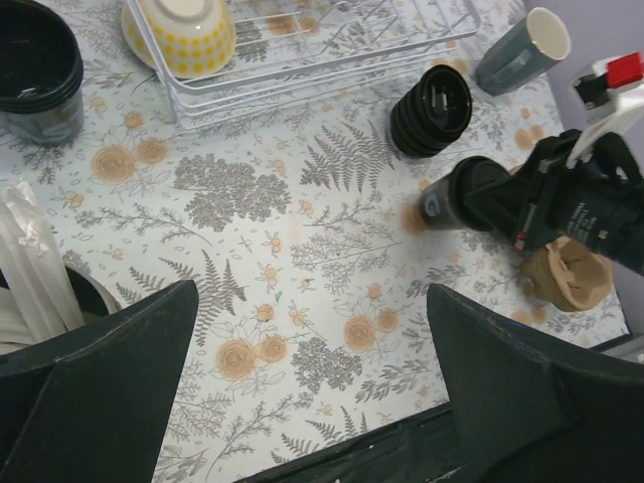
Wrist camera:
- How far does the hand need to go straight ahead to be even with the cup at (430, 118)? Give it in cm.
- about 34.7 cm
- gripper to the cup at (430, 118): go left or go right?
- right
